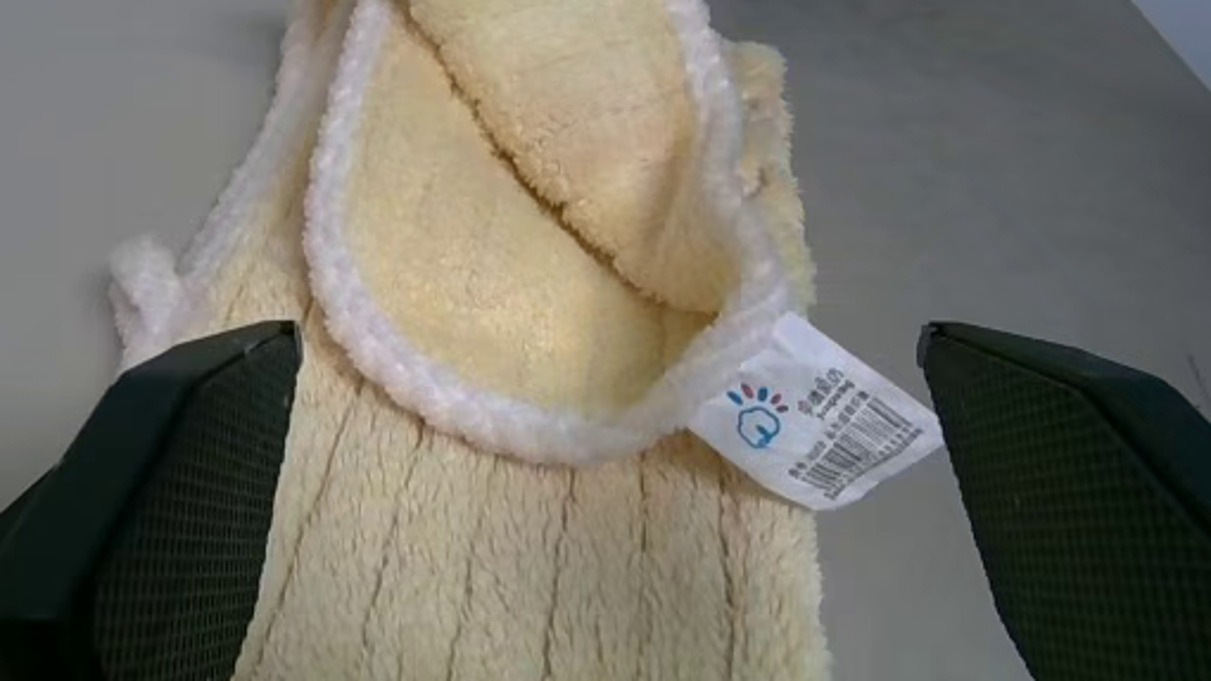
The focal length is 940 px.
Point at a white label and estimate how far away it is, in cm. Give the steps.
Location: (810, 421)
Edges: (741, 369), (887, 479)
Apparent size = √((887 - 741)² + (479 - 369)²) = 183 px
Physical size ≈ 2.9 cm
Depth = focal length × physical size / apparent size = 940 × 2.9 / 183 = 14.9 cm
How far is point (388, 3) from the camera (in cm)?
18.9
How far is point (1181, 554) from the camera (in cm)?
6.5
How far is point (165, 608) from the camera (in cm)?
6.8
